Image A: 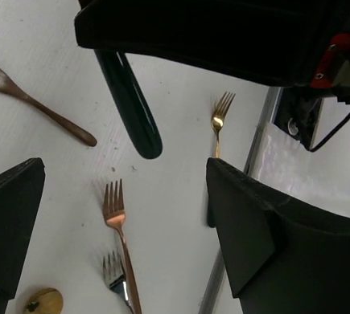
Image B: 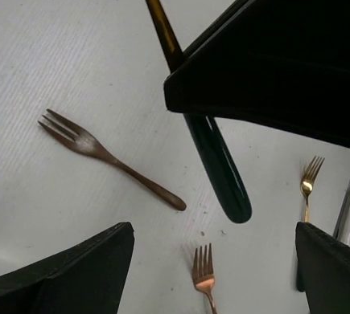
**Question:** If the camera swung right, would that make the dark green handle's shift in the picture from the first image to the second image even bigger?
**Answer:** No.

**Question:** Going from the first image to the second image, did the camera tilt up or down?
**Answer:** Up.

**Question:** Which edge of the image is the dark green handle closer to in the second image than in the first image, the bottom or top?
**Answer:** Bottom.

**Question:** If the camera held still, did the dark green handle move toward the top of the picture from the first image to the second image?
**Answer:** No.

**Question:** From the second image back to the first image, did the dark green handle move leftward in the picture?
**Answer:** Yes.

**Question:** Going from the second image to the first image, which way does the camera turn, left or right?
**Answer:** Right.

